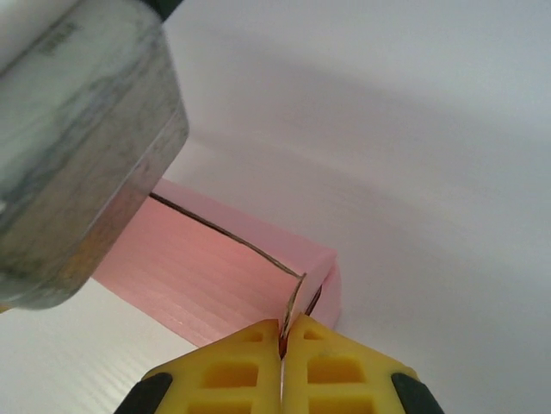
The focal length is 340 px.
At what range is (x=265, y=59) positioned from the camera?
27.0 centimetres

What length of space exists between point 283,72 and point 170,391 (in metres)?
0.246

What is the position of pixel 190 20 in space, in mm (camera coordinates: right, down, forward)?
(-79, -170, 306)

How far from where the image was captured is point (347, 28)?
0.267m

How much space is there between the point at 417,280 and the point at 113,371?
0.612ft

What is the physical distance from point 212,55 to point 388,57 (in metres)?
0.143

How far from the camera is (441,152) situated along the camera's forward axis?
0.213m

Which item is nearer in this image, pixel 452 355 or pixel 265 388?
pixel 265 388

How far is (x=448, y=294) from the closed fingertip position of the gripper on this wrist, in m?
0.128

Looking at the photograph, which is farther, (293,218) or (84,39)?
(293,218)

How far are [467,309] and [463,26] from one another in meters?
0.203

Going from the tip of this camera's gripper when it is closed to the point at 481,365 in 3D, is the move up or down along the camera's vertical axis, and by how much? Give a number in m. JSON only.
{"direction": "down", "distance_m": 0.044}

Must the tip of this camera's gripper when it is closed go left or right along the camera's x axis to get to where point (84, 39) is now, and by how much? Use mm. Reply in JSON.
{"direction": "left", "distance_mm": 30}

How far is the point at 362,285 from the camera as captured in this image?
19.2cm

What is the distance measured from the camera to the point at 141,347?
0.202 meters

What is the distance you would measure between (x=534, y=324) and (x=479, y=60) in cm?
17.4

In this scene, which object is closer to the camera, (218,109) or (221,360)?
(221,360)

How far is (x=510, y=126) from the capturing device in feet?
0.690

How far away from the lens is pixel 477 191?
0.199 meters

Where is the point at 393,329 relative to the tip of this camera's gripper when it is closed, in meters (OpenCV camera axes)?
(0.061, 0.031, 0.087)

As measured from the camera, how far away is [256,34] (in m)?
0.283

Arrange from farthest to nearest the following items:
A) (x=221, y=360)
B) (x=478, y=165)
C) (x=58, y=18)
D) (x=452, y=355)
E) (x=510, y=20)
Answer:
1. (x=510, y=20)
2. (x=478, y=165)
3. (x=452, y=355)
4. (x=221, y=360)
5. (x=58, y=18)

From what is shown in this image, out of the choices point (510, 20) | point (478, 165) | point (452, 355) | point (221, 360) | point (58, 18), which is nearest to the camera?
point (58, 18)

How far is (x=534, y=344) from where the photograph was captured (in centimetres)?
16.6

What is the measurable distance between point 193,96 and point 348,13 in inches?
5.64

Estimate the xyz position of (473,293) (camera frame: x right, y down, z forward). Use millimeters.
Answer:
(105, 47, 179)

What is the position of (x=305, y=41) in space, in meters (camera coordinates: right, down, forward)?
(0.022, -0.132, 0.270)
